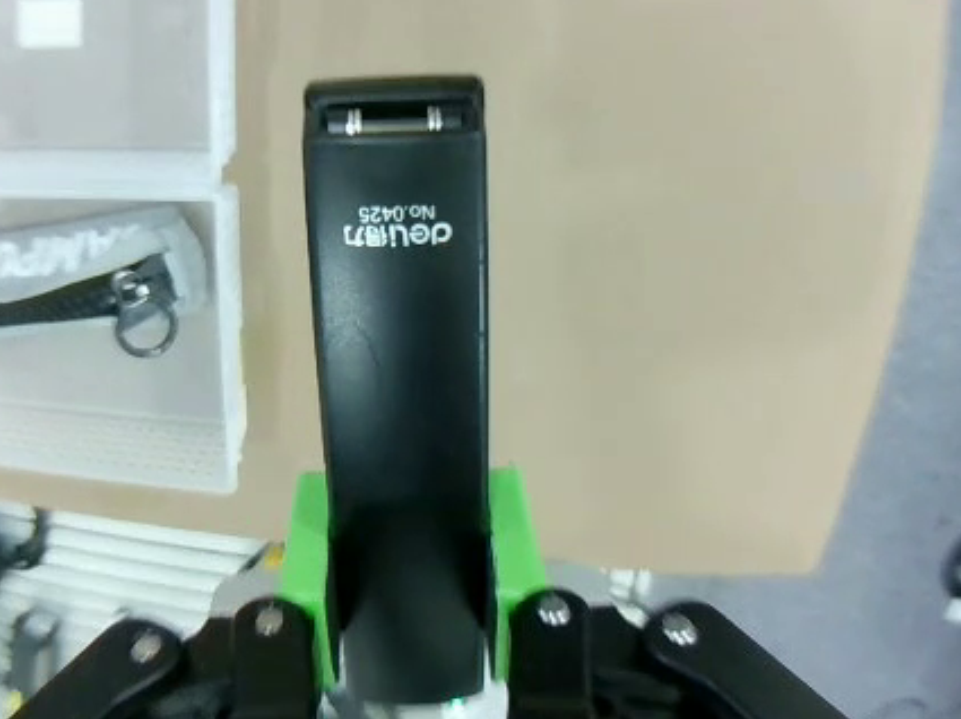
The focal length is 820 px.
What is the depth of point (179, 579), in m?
0.830
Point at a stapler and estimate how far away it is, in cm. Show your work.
Position in the image: (403, 342)
Endpoints: (319, 392), (486, 389)
Size in pixels = √((486 - 319)² + (392 - 389)²) = 167 px
True size ≈ 2.5 cm
Depth = focal length × true size / size in pixels = 820 × 2.5 / 167 = 12.3 cm
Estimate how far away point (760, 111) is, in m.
0.511
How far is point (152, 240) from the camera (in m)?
0.508
